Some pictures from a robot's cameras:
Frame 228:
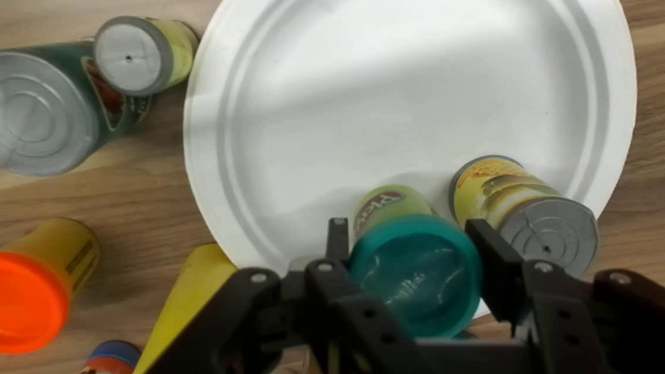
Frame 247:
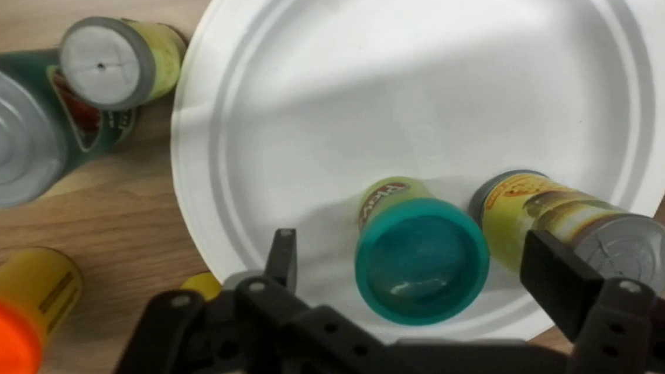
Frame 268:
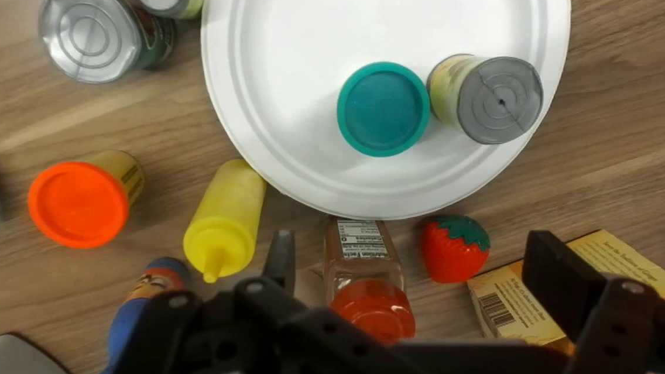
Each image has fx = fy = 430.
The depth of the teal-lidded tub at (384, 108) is 23.1 centimetres.
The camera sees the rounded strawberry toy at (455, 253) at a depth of 28.1 centimetres.
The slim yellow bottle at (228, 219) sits 21.1 centimetres from the camera.
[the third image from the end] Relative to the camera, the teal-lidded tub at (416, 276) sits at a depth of 15.0 centimetres.
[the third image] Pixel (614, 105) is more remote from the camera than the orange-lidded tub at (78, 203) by 5.2 centimetres.
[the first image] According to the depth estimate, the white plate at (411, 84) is 21.4 centimetres from the camera.
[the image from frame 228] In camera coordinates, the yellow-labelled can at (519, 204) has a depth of 17.6 centimetres.
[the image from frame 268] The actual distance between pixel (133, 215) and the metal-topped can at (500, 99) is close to 24.7 centimetres.
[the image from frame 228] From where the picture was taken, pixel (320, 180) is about 23.0 centimetres away.
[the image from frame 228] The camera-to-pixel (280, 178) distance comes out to 22.8 centimetres.
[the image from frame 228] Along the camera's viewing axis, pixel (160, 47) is 15.5 centimetres out.
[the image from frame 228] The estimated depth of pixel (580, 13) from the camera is 19.2 centimetres.
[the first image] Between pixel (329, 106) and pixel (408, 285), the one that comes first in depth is pixel (408, 285).
